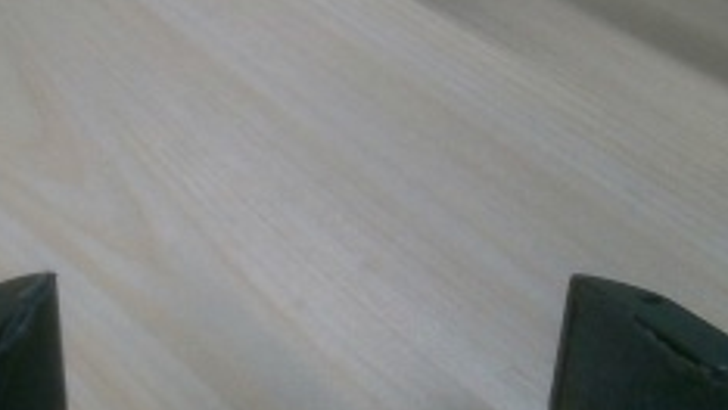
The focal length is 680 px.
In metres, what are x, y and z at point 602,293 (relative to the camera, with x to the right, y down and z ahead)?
(0.030, 0.012, 0.092)

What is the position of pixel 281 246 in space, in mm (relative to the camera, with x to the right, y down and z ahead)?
(-18, 9, 146)

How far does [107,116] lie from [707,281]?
5.38 inches

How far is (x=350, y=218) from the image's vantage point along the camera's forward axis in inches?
5.88

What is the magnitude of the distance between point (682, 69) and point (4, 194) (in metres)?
0.160

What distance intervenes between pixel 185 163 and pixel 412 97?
0.182ft

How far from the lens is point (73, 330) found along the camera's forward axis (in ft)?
0.443

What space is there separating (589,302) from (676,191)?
0.232ft

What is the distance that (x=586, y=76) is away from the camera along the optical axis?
0.554ft

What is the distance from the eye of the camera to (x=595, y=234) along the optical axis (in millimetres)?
148

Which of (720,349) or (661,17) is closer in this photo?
(720,349)

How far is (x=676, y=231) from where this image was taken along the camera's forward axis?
0.488 ft

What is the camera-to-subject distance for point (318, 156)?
0.517ft

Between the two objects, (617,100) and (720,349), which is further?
(617,100)

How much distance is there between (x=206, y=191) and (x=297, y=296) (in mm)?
34

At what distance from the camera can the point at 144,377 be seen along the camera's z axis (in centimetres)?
13.0

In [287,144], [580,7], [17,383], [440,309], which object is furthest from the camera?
[580,7]

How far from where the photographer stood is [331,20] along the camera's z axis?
0.179 metres

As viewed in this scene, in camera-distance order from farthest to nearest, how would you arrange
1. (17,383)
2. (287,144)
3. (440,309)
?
1. (287,144)
2. (440,309)
3. (17,383)

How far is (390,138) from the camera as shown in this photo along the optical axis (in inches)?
6.30

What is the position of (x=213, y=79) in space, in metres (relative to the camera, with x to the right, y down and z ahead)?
(-0.038, -0.032, 0.169)

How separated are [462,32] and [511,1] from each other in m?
0.016
